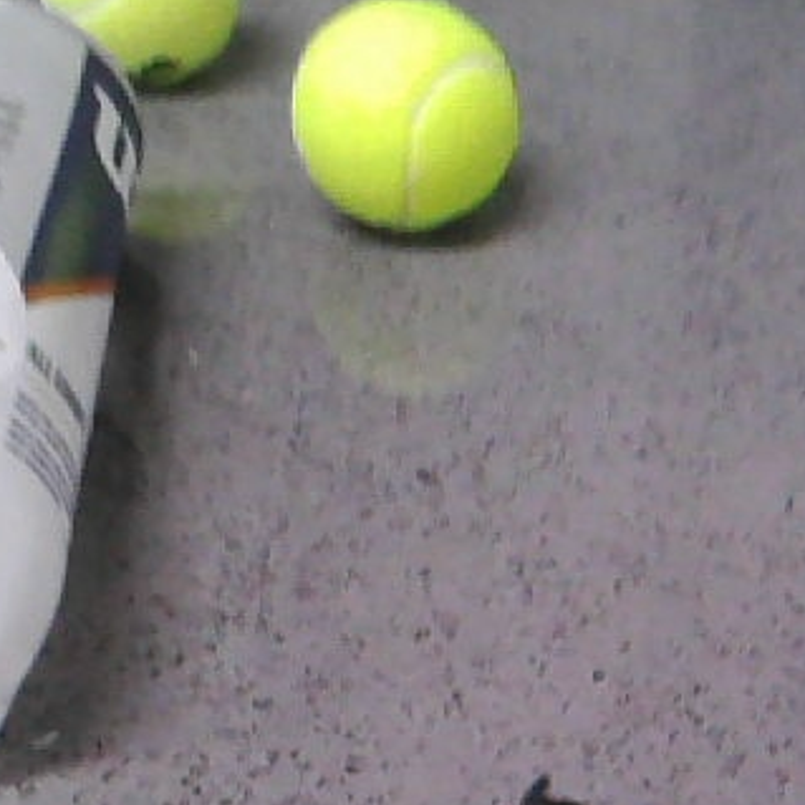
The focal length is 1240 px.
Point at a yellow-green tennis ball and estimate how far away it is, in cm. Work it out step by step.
Location: (402, 82)
Edge pixels: (293, 112), (518, 112)
Size in the image = 518 − 293 = 225 px
Physical size ≈ 6.5 cm
Depth = focal length × physical size / size in the image = 1240 × 6.5 / 225 = 35.8 cm
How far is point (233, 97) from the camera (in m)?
0.443
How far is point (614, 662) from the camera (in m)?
0.270
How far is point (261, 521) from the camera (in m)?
0.296
